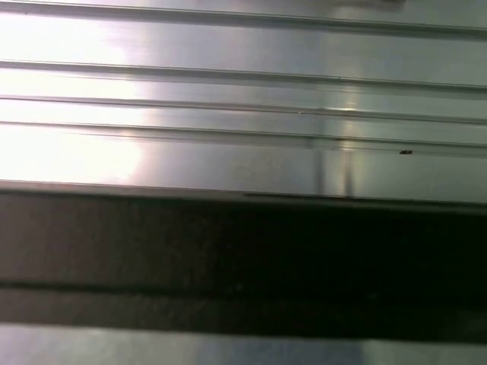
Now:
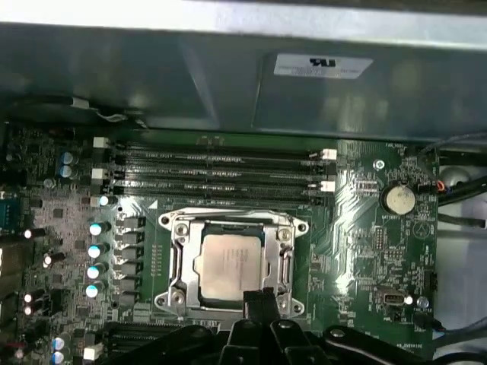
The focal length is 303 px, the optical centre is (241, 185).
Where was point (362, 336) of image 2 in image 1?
on the gripper
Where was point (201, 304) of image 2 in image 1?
out of view
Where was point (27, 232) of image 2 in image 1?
out of view
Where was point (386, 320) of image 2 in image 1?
out of view
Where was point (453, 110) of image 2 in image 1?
out of view
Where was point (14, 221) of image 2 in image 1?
out of view
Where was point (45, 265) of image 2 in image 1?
out of view
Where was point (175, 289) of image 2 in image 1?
out of view
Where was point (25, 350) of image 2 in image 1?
out of view
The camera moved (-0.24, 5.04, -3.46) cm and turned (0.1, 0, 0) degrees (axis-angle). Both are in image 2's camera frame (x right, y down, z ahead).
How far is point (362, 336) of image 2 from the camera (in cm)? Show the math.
In image 1: it moves with the camera, so can't triangulate
Estimated depth: about 10.7 cm
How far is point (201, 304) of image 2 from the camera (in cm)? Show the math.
In image 1: out of view, so can't triangulate
Estimated depth: about 20.2 cm
